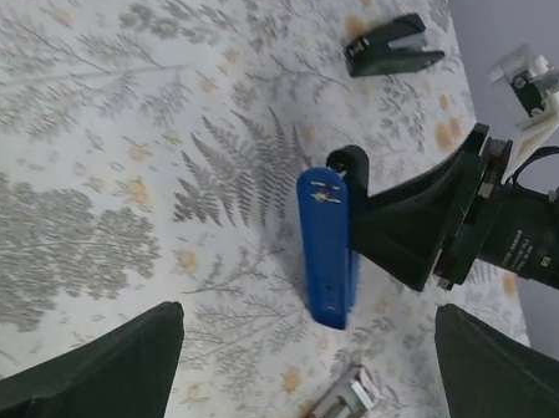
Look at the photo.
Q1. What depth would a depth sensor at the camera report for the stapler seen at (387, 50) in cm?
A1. 51.8

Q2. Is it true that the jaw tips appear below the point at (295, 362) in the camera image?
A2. no

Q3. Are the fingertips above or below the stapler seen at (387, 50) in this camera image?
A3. below

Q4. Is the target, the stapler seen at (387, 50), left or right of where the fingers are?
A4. right

